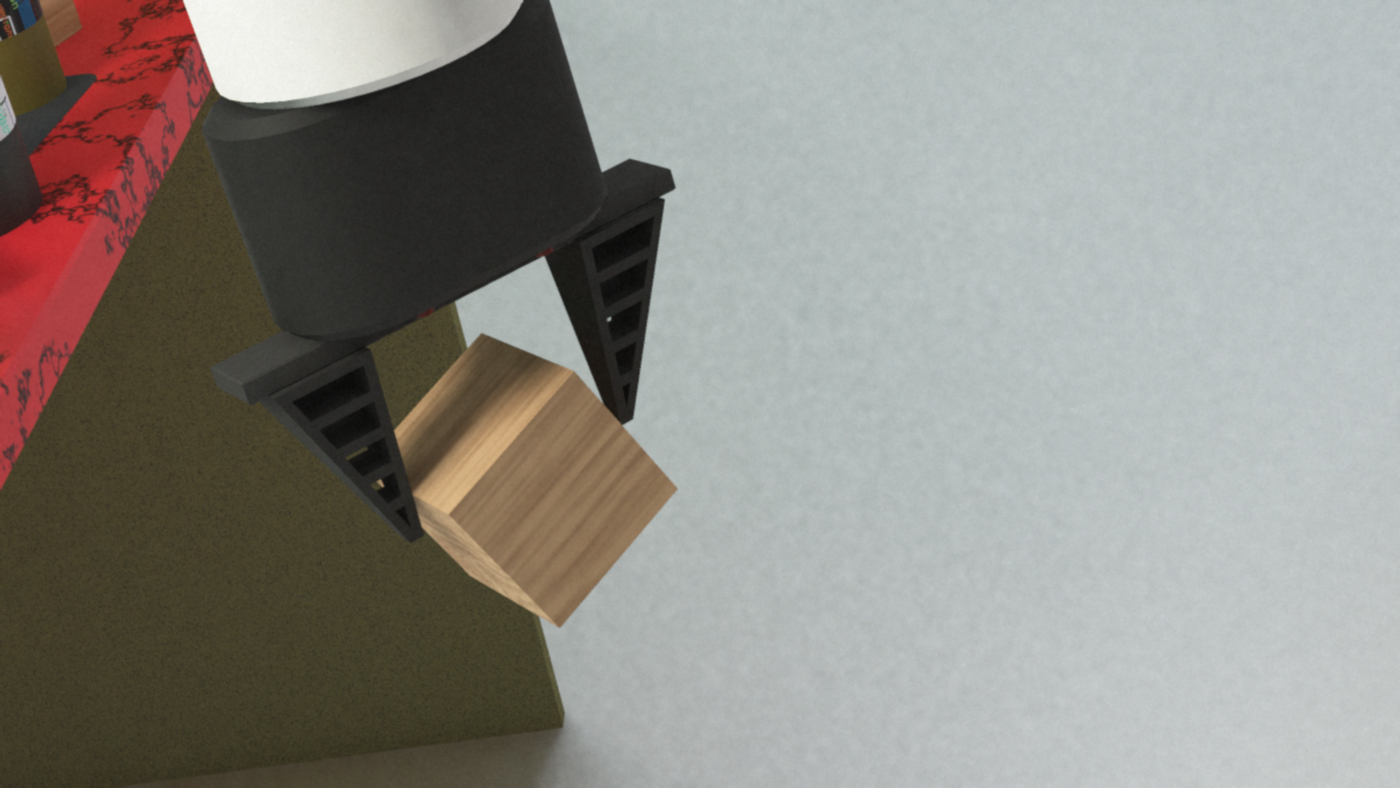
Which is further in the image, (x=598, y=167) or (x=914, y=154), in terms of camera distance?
(x=914, y=154)

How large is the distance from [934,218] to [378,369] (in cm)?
99.9

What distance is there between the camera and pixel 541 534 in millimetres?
576

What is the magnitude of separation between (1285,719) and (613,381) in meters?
1.30

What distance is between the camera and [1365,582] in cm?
191.3

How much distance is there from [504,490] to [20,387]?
45.6 cm

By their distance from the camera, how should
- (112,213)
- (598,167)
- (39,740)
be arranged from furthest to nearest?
(39,740) → (112,213) → (598,167)

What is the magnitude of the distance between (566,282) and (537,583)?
0.08 m

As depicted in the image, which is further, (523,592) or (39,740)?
(39,740)

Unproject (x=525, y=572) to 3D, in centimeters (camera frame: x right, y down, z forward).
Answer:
(-4.3, 4.4, 57.6)

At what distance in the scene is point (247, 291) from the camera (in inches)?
68.75

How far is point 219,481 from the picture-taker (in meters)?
1.83

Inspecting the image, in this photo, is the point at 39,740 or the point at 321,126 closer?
the point at 321,126

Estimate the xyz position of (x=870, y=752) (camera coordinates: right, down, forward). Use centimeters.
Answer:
(13.3, 28.0, 184.3)

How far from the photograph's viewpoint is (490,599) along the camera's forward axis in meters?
1.88

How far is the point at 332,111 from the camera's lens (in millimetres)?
521

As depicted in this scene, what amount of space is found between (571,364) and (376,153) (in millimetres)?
1958

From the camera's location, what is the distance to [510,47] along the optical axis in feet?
1.77

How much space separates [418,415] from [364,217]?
82 mm

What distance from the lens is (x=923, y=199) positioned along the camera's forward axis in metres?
2.67

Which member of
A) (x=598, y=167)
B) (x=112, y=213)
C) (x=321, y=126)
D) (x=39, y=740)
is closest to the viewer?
(x=321, y=126)

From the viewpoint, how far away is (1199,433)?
7.046ft

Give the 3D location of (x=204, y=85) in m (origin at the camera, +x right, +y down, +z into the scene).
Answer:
(-0.266, -0.165, 1.266)
